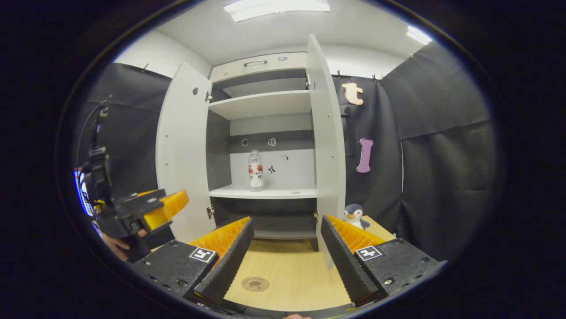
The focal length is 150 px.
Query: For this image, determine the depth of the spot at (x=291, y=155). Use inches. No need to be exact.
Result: Depth: 32 in.
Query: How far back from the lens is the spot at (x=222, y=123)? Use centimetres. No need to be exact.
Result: Somewhere near 72 cm.
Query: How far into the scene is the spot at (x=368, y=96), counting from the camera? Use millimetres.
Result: I'd estimate 926 mm.
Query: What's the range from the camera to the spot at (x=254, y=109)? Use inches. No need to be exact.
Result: Depth: 26 in.
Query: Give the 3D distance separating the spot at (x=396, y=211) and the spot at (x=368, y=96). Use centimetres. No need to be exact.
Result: Best guess: 115 cm.
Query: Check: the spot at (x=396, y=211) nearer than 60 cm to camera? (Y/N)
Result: N
